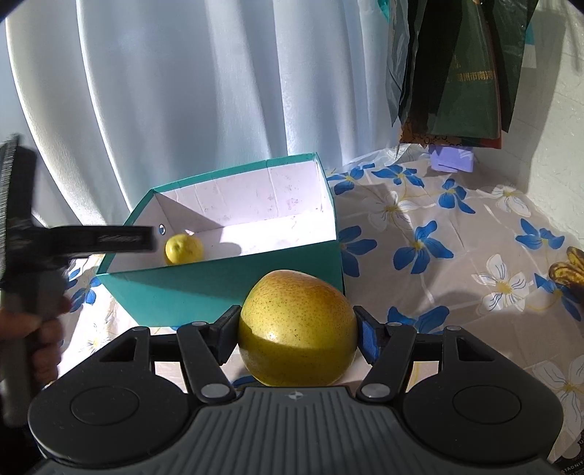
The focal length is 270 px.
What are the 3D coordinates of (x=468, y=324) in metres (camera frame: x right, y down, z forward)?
(0.195, 0.088, 0.254)

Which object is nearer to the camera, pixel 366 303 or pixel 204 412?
pixel 204 412

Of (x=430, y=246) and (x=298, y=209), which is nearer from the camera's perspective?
(x=430, y=246)

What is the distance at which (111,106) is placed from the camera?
1.101ft

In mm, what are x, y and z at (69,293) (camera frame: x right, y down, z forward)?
(-468, 97, 414)

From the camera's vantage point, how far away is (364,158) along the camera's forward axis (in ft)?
1.83

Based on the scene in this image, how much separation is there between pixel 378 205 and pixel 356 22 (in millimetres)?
350

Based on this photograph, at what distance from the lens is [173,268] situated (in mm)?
247

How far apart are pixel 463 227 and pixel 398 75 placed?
0.813 feet

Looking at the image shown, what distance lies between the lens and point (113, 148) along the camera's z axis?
0.38m

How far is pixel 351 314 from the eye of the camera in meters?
0.11

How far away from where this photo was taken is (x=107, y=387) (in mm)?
48

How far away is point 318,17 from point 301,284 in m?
0.47

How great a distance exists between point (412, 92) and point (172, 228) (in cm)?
45.1

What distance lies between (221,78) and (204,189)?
0.20 metres

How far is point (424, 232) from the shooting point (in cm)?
37.5

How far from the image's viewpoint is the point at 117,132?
37.0 cm

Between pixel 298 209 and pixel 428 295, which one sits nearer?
pixel 428 295

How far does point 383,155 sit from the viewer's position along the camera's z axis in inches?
21.95

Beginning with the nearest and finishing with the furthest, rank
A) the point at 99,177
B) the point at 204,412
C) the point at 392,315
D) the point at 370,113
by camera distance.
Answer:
the point at 204,412, the point at 392,315, the point at 99,177, the point at 370,113

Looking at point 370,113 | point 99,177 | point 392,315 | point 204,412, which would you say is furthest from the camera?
point 370,113

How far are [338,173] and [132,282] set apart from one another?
434 millimetres

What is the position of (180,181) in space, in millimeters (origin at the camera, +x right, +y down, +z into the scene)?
(-187, -105, 407)
